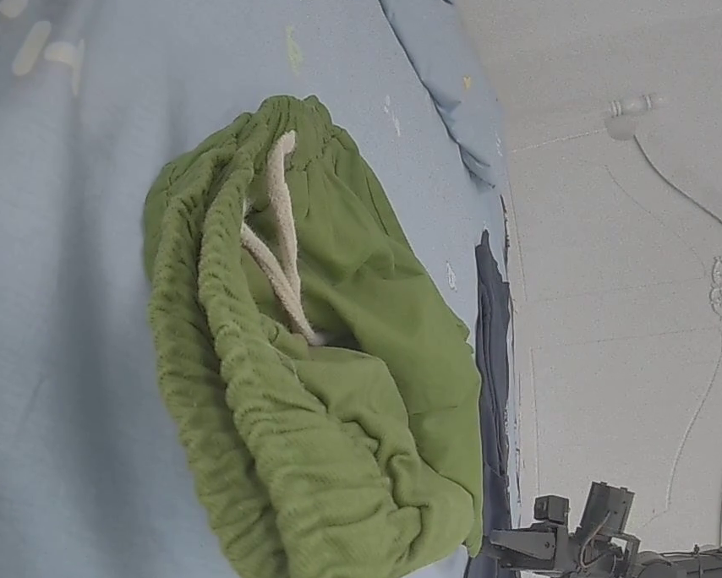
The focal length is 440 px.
**What is the depth value of the spot at pixel (107, 173) (millimeters)? Leave out the unit.**
152

**How much deeper does the spot at pixel (537, 335) sit in the image than the spot at pixel (639, 412) (millimeters)? Leave out the unit.**
202

**Could you figure out which of the spot at pixel (672, 498) and the spot at pixel (522, 396) is farther away?**
spot at pixel (522, 396)

